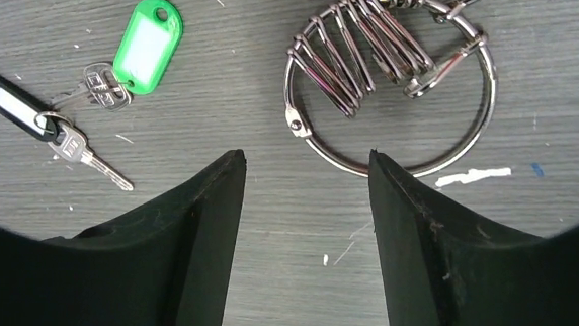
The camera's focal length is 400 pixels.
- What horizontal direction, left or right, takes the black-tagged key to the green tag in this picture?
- right
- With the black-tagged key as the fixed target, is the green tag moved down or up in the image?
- down
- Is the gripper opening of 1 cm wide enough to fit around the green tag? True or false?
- false
